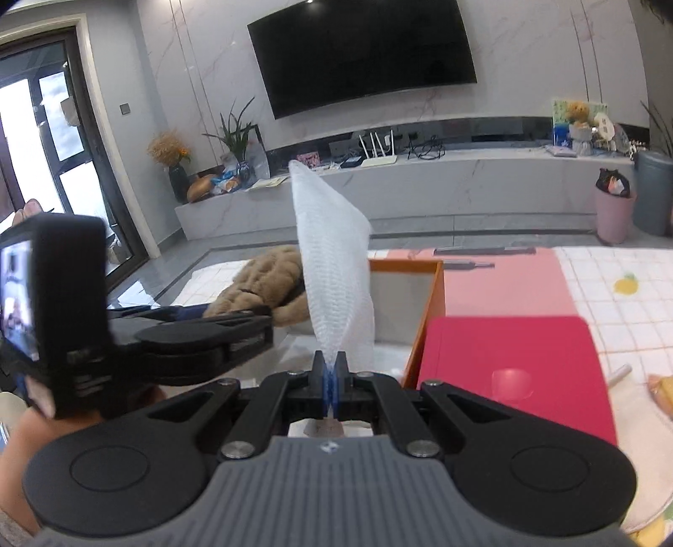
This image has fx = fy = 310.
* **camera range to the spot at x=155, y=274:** 200.4 cm
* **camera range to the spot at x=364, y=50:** 133.6 cm
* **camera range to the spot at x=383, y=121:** 163.3 cm
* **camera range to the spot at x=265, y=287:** 26.9 cm
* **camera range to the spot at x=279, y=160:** 201.3 cm
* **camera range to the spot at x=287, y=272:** 27.9 cm
